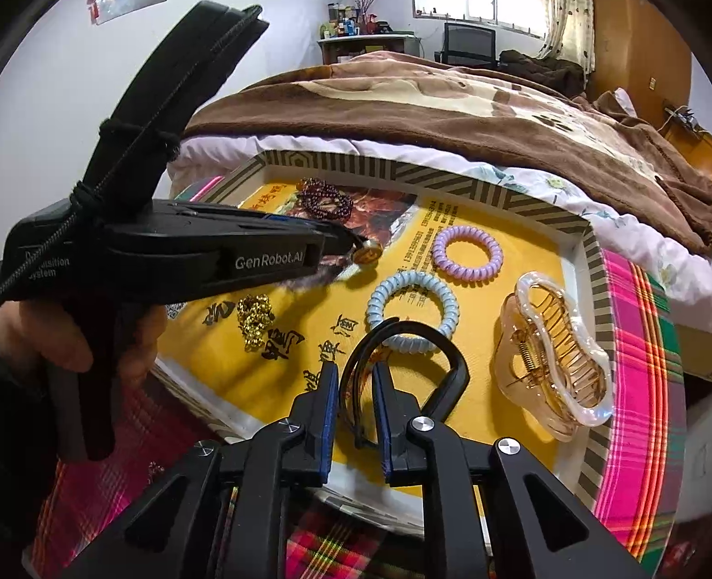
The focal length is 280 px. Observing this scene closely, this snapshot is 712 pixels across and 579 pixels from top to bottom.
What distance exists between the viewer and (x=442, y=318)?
15.8 cm

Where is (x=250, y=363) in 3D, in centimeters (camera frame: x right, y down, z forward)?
(-6.1, 4.2, 15.1)

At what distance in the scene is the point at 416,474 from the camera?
0.205 ft

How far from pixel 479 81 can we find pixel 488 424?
1.408 metres

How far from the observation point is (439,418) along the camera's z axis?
10.7 cm

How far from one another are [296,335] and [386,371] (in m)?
0.069

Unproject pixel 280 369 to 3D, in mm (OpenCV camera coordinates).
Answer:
(-42, 44, 147)

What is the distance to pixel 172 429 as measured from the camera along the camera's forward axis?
0.128 m

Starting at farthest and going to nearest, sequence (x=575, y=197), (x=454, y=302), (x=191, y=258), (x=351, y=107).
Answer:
1. (x=351, y=107)
2. (x=575, y=197)
3. (x=454, y=302)
4. (x=191, y=258)

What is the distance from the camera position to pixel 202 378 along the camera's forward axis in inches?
5.76

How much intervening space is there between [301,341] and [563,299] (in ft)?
0.491

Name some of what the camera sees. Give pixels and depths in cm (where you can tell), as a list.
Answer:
- black plastic headband [450,390]: 11.3 cm
- plaid cloth [638,341]

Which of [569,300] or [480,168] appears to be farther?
[480,168]

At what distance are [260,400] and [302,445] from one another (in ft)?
0.250

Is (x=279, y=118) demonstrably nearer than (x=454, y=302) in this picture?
No

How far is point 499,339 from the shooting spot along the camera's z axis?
0.146 metres

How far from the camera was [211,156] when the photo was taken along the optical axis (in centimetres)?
48.9

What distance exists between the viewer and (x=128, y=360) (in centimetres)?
8.8
